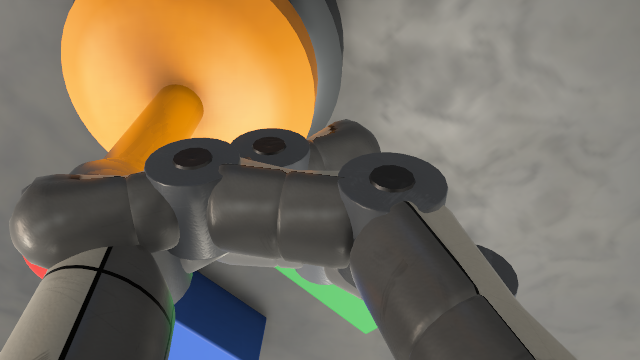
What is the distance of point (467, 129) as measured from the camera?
25.0 cm

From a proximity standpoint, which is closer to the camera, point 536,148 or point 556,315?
point 536,148

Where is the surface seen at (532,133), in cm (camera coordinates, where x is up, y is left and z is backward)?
(2.5, -11.4, -24.9)

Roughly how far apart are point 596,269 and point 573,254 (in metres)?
0.02

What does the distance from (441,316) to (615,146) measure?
0.810 ft

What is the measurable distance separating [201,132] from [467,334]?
14.9 cm

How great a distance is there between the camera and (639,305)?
1.045 feet

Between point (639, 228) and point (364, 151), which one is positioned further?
point (639, 228)

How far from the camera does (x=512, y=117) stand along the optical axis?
0.24m

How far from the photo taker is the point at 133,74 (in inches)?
6.63

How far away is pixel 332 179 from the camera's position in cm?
7.4

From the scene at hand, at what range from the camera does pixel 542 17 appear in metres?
0.21

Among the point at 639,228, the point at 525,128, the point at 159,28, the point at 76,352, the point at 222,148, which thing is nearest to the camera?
the point at 76,352

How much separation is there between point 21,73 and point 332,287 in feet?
0.68

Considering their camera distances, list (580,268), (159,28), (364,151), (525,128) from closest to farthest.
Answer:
(364,151), (159,28), (525,128), (580,268)

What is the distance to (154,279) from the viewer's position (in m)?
0.07

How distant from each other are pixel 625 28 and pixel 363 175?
0.21 m

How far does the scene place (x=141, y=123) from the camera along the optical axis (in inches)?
5.71

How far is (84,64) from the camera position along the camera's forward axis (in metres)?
0.17

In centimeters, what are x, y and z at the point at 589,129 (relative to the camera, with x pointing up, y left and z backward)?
(2.7, -14.2, -24.6)

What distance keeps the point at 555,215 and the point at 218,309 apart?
226 millimetres

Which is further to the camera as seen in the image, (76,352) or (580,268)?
(580,268)

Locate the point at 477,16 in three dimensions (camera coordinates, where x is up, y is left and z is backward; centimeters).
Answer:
(7.6, -7.3, -21.6)
